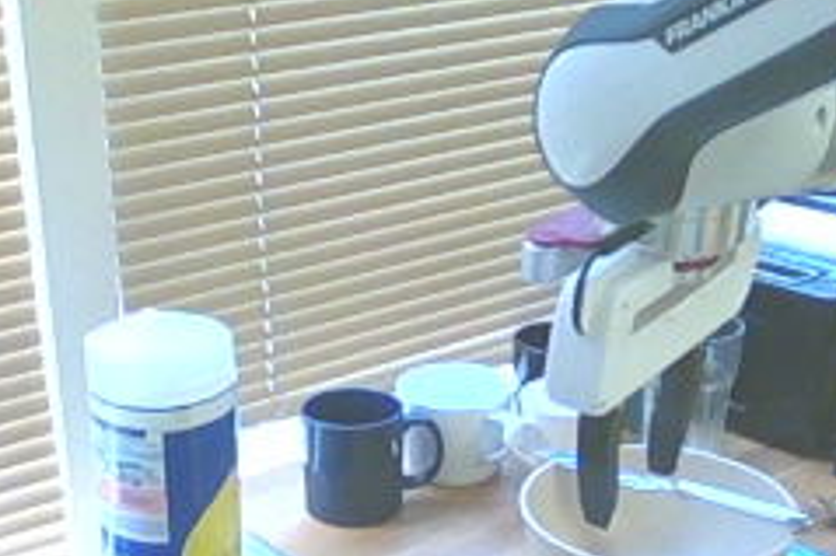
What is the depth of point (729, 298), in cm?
85.4
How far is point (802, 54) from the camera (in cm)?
51.9
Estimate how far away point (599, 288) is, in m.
0.74
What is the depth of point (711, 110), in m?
0.57
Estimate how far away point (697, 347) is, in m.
0.86
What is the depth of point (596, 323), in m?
0.74
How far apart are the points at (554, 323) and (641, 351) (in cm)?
6.0
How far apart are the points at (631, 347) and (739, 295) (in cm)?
14.7
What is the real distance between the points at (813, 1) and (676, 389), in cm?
39.3
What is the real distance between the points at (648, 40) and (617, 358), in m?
0.21
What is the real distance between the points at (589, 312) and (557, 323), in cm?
2.0
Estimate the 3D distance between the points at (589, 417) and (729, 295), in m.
0.13
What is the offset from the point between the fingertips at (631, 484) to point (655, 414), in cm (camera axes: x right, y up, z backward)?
2.1, 4.4, -1.6
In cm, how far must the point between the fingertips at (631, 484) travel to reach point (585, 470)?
6.1
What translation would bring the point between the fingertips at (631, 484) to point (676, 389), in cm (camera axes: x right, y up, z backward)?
2.9, 6.0, 0.0
